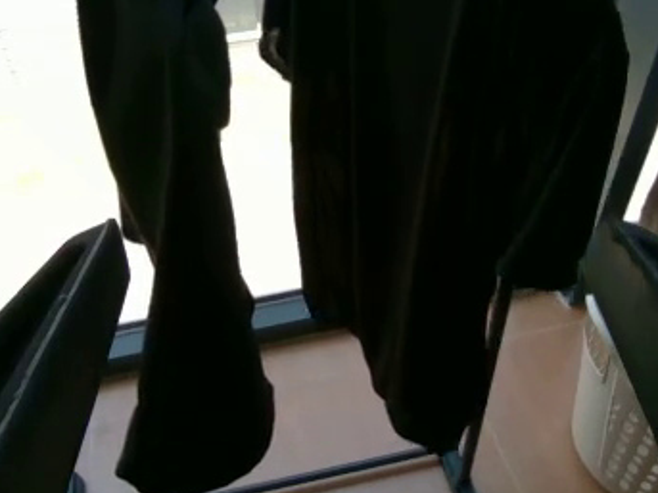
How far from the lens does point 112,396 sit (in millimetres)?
1454

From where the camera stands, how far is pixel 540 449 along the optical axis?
1.271m

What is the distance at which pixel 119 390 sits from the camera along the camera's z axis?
1462 millimetres

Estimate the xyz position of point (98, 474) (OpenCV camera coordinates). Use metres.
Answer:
(-0.500, 0.494, 1.308)

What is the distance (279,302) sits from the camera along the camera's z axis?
5.098 ft

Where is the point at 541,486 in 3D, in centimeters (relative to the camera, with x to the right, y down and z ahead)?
(41.8, 47.2, 120.9)

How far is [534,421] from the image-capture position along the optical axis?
1322 mm

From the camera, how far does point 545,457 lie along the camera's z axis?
1256 millimetres

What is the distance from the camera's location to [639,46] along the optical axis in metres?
1.191

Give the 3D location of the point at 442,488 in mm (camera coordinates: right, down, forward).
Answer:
(221, 475, 1206)

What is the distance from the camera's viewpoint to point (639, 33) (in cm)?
118.6

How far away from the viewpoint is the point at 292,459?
1255mm
